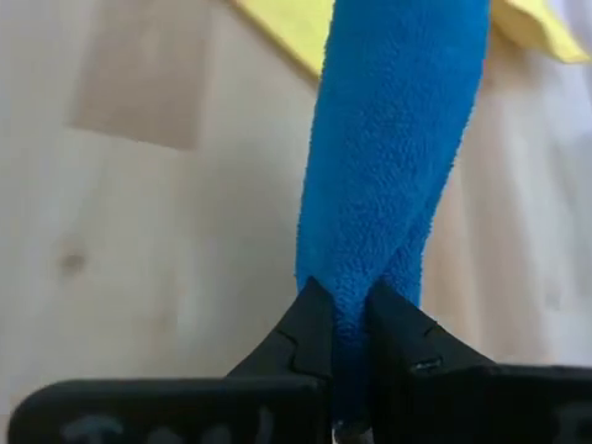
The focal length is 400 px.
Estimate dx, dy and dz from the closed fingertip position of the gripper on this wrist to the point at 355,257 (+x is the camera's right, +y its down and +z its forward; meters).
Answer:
(0.003, -0.011, -0.014)

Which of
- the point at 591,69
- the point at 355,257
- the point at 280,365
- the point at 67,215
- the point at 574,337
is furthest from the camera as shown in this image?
the point at 591,69

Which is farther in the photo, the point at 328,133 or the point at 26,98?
the point at 26,98

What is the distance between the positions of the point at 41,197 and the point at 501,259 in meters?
0.197

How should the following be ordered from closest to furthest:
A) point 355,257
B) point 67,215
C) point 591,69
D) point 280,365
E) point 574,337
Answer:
point 280,365, point 355,257, point 67,215, point 574,337, point 591,69

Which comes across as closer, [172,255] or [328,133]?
[328,133]

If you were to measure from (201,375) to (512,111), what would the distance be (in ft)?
0.735

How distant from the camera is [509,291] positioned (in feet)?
0.620

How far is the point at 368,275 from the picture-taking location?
3.70 inches

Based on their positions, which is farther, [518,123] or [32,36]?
[518,123]

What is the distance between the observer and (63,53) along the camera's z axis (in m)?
0.154

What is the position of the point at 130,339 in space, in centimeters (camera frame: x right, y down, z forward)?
(-5.3, 3.8, 12.7)

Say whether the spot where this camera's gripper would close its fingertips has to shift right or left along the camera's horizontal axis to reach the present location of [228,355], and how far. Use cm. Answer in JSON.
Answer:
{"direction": "left", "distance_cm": 3.4}

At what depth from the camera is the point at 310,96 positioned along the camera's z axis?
188mm

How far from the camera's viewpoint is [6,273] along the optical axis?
123 mm

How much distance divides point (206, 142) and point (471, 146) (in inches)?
5.55

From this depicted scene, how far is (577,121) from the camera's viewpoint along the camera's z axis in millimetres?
259

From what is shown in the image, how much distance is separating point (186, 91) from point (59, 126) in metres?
0.050

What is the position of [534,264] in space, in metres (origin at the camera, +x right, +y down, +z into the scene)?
(0.121, 0.021, 0.200)

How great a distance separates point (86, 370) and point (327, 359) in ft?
0.299

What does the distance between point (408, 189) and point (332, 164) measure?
20mm

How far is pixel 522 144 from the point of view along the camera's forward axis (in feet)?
0.754

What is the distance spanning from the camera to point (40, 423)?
0.118 ft

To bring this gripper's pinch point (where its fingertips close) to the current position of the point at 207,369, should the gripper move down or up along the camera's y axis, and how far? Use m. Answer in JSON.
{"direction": "down", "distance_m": 0.029}

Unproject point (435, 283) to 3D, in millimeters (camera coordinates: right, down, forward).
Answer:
(62, 27, 175)

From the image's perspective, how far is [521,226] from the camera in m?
0.206

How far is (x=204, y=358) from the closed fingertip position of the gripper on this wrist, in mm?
55
